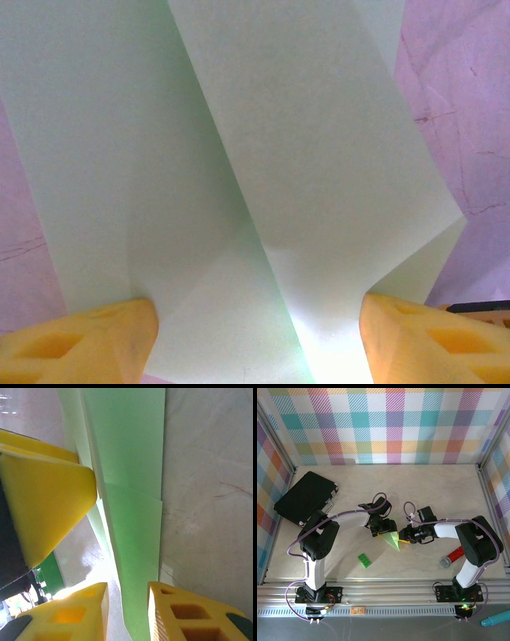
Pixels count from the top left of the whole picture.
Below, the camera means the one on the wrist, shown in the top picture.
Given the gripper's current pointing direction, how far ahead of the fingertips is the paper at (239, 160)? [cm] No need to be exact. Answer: I'd say 1 centimeter.
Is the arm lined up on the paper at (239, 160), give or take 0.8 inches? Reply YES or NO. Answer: NO.
